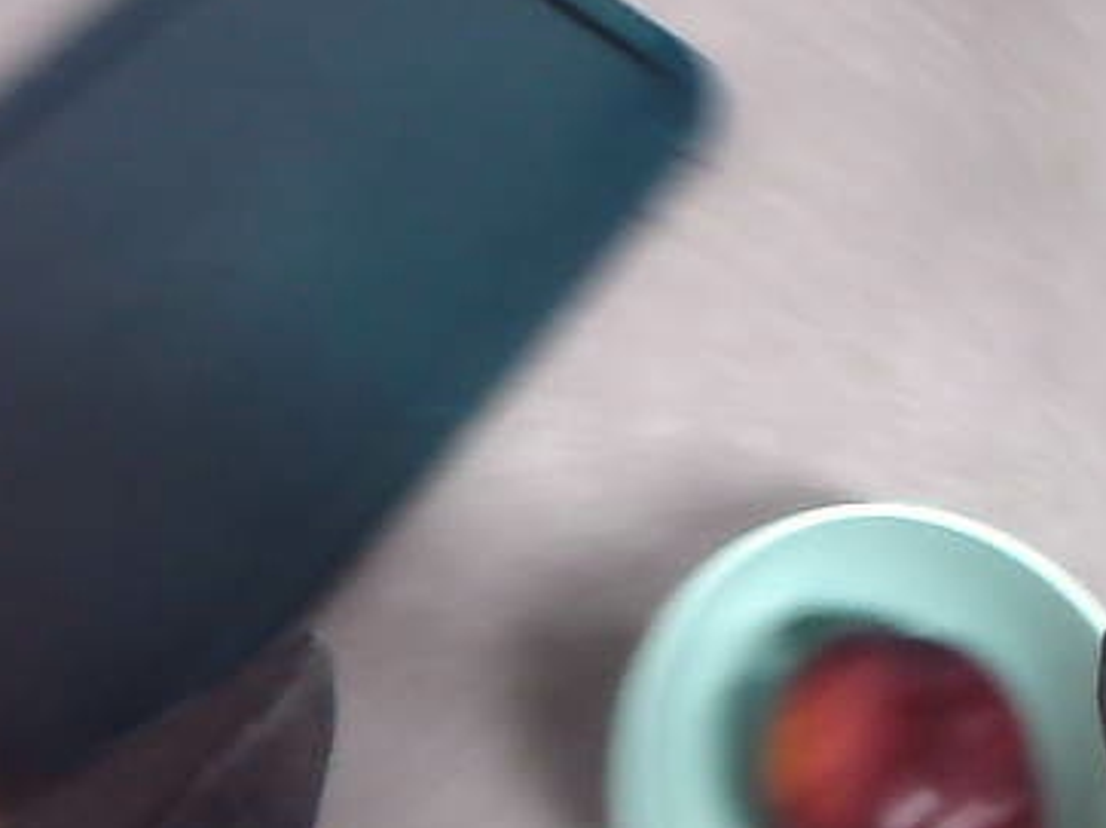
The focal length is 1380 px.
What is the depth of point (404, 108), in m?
0.399
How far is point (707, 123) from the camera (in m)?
0.416
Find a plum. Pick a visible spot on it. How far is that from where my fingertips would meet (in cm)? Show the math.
Where the fingertips would meet: pixel (734, 668), depth ≈ 12.3 cm
Plum: pixel (911, 768), depth ≈ 29.8 cm
Forward = object depth - fingertip depth = 29.8 - 12.3 = 17.5 cm
Right of the fingertips ≈ 3.9 cm
Down from the fingertips ≈ 6.3 cm
Total distance = √(forward² + right² + down²) = √(17.5² + 3.9² + 6.3²) = 19.0 cm
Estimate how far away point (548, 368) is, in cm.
37.5
